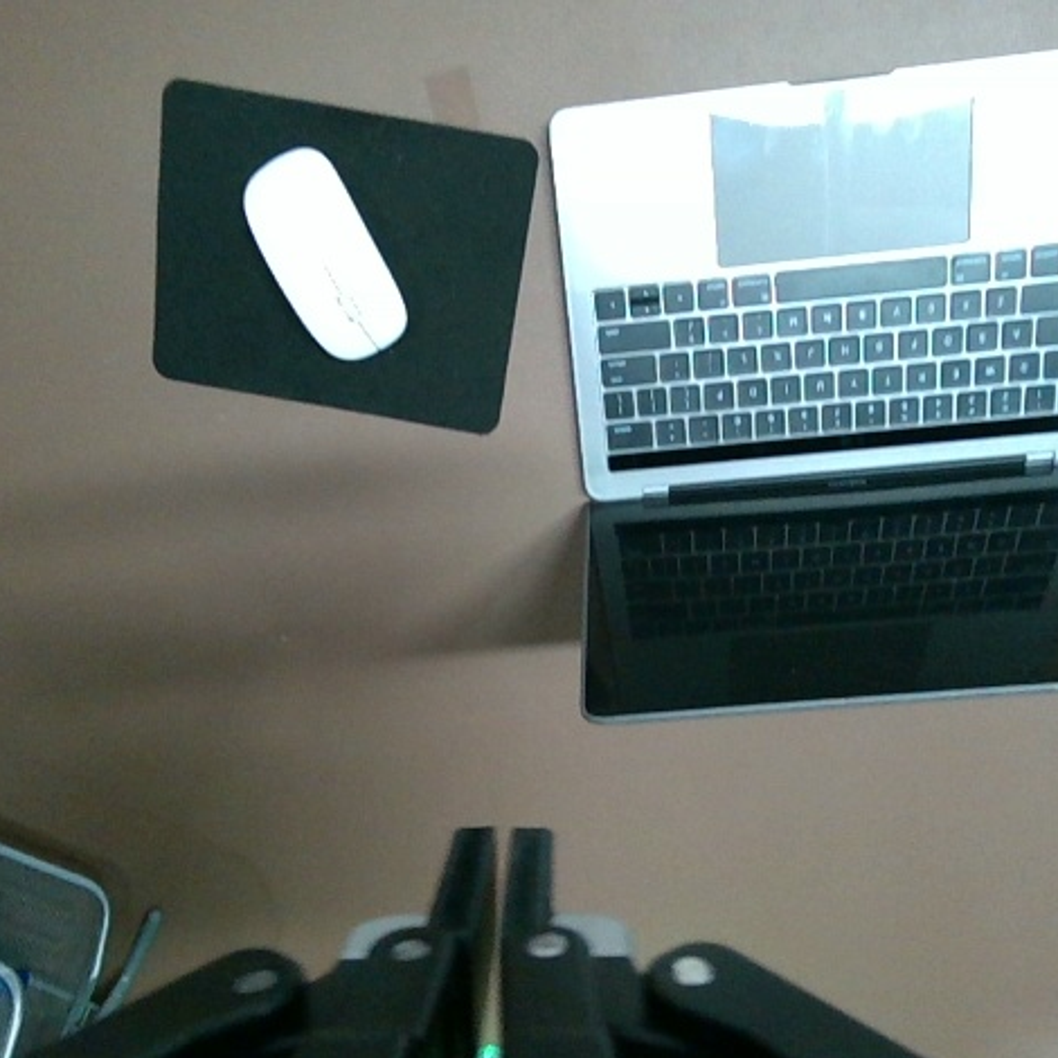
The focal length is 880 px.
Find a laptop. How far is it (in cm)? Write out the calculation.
Pixel: (856, 280)
Endpoints: (845, 81), (884, 475)
Size in the image = sqrt((884 - 845)**2 + (475 - 81)**2) = 396 px
Real size ~ 21.1 cm
Depth = focal length * real size / size in the image = 880 * 21.1 / 396 = 46.9 cm
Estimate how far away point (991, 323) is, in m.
0.48
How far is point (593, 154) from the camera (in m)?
0.46
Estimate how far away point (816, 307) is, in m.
0.48
